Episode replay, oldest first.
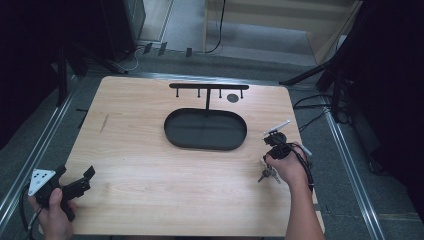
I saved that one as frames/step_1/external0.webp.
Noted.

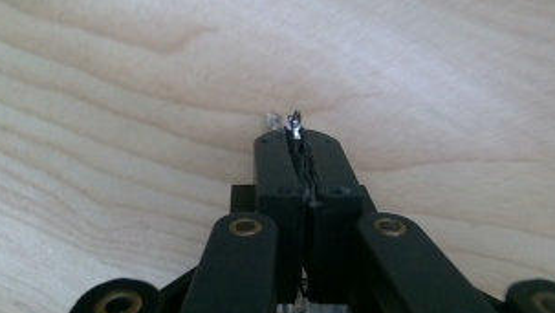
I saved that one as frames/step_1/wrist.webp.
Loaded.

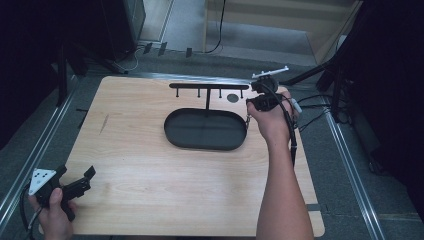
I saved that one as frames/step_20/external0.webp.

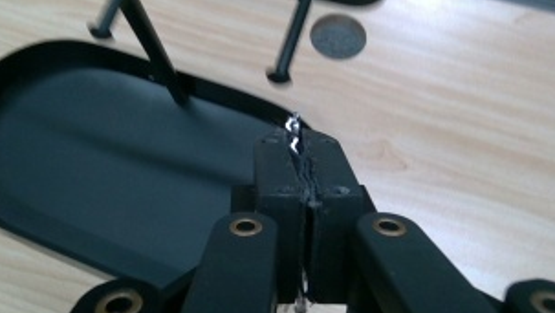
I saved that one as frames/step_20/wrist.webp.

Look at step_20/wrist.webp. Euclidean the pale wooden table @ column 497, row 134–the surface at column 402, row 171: 0.085 m
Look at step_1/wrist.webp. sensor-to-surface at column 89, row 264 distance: 0.131 m
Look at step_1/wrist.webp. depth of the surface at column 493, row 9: 0.125 m
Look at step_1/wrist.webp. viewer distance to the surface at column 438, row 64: 0.126 m
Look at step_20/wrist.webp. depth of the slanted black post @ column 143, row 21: 0.219 m
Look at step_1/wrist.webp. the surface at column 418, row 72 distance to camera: 0.126 m
